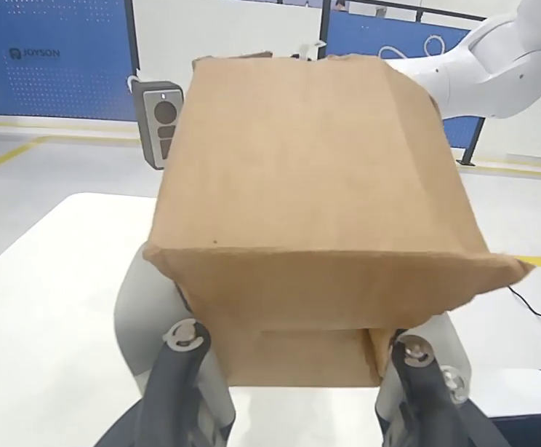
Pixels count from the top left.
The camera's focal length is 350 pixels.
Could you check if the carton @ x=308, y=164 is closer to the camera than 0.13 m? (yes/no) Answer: yes
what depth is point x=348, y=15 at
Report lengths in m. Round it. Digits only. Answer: 2.7
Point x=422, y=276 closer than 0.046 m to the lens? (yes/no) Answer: no
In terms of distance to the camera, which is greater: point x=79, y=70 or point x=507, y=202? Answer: point x=79, y=70
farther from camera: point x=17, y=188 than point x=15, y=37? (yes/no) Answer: no
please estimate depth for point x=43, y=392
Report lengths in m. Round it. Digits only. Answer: 0.3
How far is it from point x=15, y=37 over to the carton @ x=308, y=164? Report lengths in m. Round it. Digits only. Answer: 3.7
